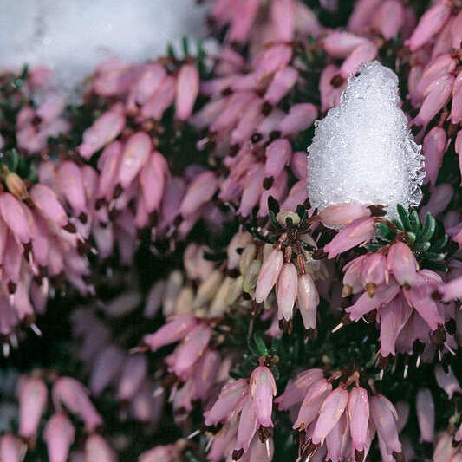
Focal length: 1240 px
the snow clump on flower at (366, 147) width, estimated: 1.1 centimeters
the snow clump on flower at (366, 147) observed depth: 12.7 centimeters
